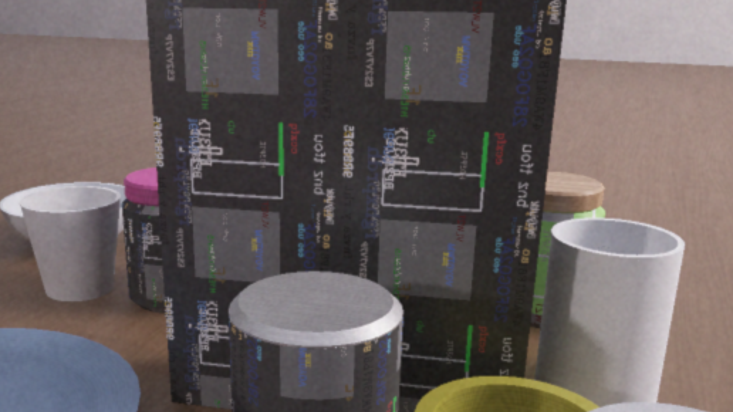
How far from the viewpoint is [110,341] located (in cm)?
52.7

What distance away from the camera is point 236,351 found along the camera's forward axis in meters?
0.316

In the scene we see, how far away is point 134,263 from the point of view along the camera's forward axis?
0.567m

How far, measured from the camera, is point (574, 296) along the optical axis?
424 millimetres

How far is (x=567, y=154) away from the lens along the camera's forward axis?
115.8 centimetres

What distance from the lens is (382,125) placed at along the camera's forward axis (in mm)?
390

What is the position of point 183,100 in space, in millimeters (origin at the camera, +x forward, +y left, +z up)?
(401, 94, 54)

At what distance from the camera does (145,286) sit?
0.566 m

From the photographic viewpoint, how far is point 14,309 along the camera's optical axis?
574 mm

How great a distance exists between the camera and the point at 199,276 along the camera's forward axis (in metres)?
0.426
